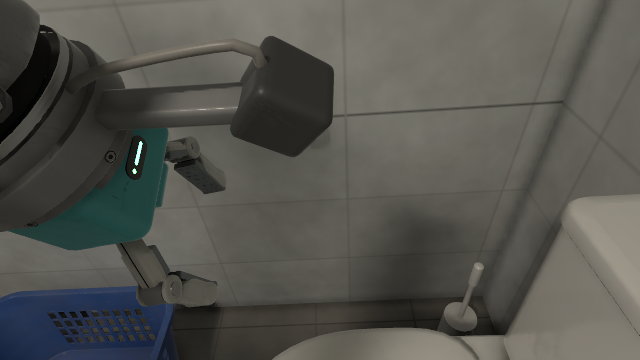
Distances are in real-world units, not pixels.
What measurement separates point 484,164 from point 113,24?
839mm

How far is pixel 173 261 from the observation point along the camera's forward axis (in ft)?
3.609

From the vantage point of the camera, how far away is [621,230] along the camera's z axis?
0.431m

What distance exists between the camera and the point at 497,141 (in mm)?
816

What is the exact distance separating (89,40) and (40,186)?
2.338 ft

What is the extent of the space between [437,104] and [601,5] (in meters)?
0.316

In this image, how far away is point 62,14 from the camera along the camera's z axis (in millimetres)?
633

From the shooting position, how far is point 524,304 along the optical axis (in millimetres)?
606

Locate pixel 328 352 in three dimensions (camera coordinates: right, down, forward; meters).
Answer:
(0.016, 0.329, 0.677)

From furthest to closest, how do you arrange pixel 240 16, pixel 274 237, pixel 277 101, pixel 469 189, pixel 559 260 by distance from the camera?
pixel 274 237 → pixel 469 189 → pixel 240 16 → pixel 559 260 → pixel 277 101

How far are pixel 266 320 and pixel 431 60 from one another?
979mm

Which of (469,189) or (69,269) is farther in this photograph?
(69,269)

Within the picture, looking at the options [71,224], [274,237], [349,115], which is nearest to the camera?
[71,224]

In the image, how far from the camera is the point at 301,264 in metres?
1.114

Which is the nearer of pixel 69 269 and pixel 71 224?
pixel 71 224

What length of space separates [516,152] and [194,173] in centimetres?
82.8

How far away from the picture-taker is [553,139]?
790 mm

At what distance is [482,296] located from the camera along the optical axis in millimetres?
1233

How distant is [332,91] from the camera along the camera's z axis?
10.4 centimetres

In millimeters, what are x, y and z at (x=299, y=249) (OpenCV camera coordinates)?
(-62, 209, 1066)

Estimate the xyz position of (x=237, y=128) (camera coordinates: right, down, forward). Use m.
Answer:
(-0.024, -0.015, 0.102)

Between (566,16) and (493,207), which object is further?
(493,207)

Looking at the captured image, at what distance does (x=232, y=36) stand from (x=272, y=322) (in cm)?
93.8
